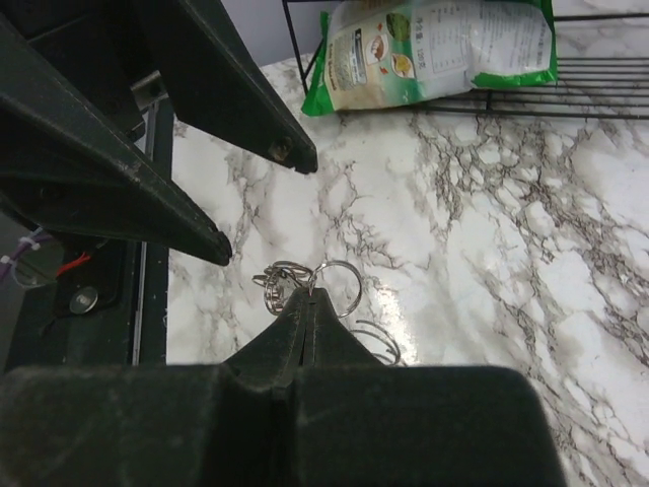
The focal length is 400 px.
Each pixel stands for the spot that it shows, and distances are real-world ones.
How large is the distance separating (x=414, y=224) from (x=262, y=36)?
1.272 ft

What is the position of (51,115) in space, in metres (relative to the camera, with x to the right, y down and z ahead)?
(-0.071, -0.033, 0.101)

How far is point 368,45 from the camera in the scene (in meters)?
0.41

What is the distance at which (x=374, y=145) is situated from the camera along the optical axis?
0.46 m

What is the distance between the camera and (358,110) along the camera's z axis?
502mm

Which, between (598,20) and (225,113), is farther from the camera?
(598,20)

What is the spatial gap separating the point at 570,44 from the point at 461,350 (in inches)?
17.02

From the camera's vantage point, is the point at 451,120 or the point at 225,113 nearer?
the point at 225,113

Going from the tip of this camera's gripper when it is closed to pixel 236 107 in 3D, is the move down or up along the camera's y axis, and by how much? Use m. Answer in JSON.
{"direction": "up", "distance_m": 0.072}

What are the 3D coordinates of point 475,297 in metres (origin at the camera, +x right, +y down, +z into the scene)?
(0.126, 0.044, 0.339)

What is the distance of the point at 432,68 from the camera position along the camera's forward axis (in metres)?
0.41

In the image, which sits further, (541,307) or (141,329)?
(141,329)

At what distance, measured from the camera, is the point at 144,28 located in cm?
14.8

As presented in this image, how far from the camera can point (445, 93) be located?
434 millimetres

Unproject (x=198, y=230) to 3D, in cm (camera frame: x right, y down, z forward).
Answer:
(-3.8, -0.4, 11.7)

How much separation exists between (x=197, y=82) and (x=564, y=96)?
0.45 metres

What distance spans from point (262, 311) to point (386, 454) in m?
0.35

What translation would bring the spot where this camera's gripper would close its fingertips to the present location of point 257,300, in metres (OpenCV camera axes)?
(-0.060, 0.032, 0.227)

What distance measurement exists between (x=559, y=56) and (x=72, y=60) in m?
0.54

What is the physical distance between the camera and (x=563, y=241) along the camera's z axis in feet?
1.16

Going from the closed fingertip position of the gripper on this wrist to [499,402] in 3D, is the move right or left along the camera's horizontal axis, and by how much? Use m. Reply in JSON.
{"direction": "right", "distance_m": 0.020}

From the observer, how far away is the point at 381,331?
13.30 inches

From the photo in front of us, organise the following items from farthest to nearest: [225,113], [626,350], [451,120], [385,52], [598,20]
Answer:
[598,20]
[451,120]
[385,52]
[626,350]
[225,113]

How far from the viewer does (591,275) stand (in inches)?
13.08

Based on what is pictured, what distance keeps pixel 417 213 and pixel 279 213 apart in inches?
5.72

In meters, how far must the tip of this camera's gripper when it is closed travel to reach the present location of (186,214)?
0.06

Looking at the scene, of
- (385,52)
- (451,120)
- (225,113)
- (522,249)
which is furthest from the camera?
(451,120)
